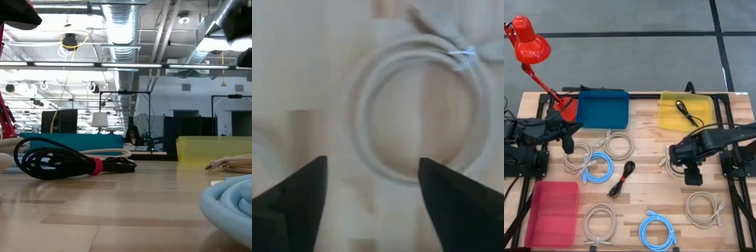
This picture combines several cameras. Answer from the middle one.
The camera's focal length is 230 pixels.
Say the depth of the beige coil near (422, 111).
About 22 cm from the camera.
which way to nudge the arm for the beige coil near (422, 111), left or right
Pretty sure it's right.
